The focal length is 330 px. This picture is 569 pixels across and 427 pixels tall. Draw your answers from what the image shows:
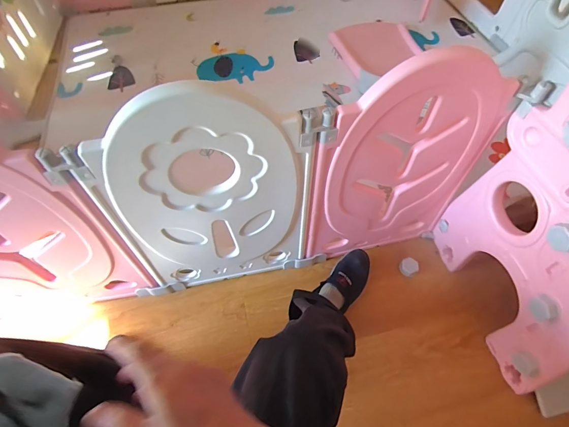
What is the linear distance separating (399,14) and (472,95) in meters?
1.359

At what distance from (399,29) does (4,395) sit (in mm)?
1681

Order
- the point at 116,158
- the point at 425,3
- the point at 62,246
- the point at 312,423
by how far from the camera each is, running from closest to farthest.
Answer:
1. the point at 312,423
2. the point at 116,158
3. the point at 62,246
4. the point at 425,3

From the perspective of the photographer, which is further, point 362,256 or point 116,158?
point 362,256

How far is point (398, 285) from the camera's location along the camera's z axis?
0.925 m

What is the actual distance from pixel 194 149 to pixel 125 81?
1093mm

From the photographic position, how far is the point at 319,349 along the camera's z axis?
0.447 metres

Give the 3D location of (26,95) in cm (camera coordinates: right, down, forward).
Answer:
(-101.8, -46.5, 131.3)

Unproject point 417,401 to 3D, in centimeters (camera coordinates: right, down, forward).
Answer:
(30.8, 43.4, 77.0)

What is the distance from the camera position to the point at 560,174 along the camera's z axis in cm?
57.4

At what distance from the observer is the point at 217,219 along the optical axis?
0.698 m

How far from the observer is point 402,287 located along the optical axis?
923 mm

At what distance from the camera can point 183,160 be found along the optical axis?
1.799 feet

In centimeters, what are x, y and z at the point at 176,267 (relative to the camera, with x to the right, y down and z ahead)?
(-26.6, 13.4, 82.2)

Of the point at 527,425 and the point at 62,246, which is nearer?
the point at 62,246

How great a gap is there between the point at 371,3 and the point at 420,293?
150.8cm

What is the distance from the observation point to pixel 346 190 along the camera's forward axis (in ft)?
2.332

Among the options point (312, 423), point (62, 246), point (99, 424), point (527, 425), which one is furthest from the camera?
point (527, 425)

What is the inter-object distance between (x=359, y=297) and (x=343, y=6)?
149.6cm

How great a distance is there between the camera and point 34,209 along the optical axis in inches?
22.87

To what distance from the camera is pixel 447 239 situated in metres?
0.927

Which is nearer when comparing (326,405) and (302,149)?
(326,405)

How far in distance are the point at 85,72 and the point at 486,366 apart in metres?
1.699
